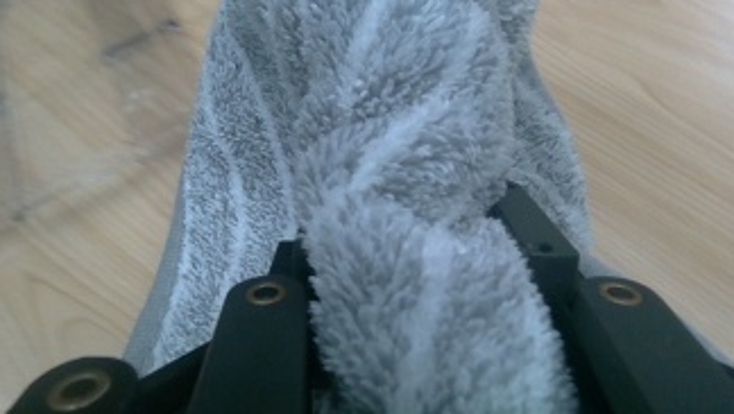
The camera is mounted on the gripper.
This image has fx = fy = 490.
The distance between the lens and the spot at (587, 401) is 7cm.
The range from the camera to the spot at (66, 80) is 25cm.
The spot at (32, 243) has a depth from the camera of 22cm.
